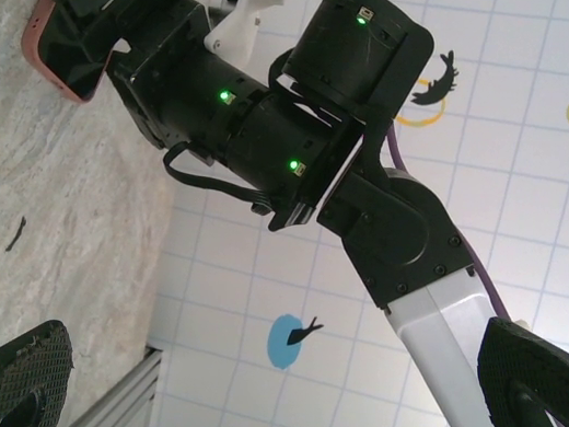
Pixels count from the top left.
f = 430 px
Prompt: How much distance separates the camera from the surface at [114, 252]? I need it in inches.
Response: Looks like 17.2 in.

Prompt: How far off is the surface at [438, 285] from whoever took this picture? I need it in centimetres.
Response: About 23.7 cm from the camera.

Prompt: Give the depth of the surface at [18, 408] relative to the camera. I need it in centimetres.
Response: The surface at [18, 408] sits about 8.2 cm away.

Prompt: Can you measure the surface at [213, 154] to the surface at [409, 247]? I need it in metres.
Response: About 0.121 m.

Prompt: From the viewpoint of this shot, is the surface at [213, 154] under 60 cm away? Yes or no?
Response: Yes

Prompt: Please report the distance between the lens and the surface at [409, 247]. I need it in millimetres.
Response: Its depth is about 224 mm.

